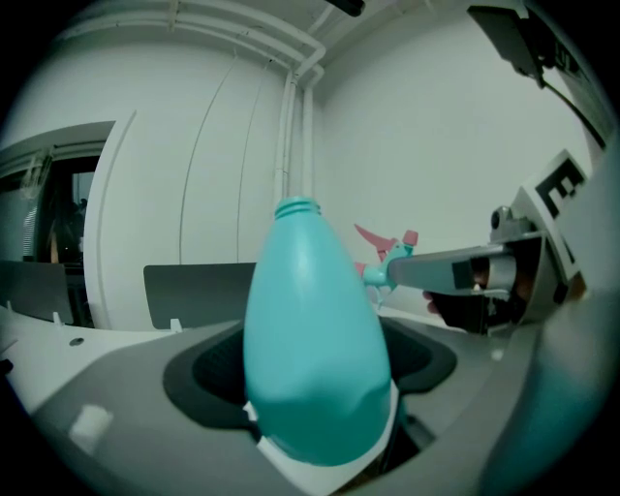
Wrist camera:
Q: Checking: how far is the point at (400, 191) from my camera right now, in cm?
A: Looks like 67.5cm.
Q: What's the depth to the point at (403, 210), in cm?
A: I'd estimate 66.7cm.
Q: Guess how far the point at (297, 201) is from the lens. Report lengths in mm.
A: The depth is 83mm.
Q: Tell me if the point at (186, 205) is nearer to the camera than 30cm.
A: No.
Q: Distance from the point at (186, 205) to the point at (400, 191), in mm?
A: The distance is about 1099mm.
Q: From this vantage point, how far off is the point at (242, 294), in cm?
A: The point at (242, 294) sits about 52.3cm away.
